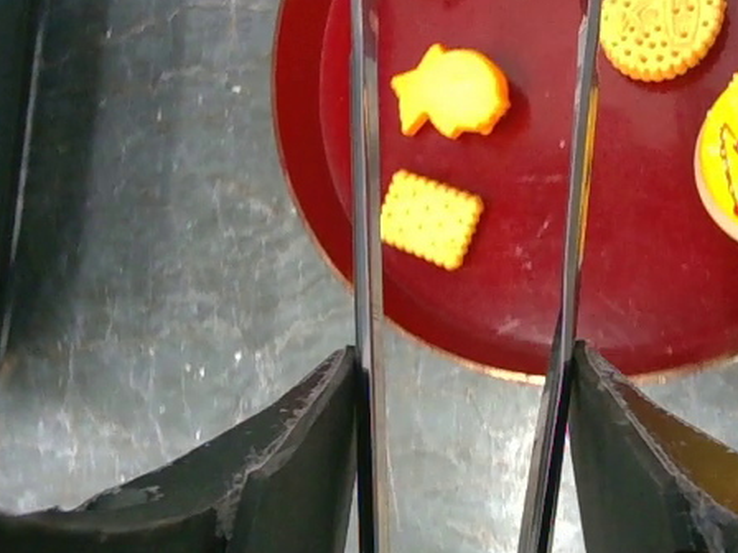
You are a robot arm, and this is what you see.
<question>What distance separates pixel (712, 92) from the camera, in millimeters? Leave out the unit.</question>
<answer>256</answer>
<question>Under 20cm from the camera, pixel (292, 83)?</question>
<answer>no</answer>
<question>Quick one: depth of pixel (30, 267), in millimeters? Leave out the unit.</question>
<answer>485</answer>
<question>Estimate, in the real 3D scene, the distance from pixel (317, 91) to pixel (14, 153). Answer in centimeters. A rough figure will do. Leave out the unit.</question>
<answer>26</answer>
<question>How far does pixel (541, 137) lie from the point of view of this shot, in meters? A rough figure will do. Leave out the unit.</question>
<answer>0.29</answer>
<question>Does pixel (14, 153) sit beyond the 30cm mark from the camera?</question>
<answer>yes</answer>
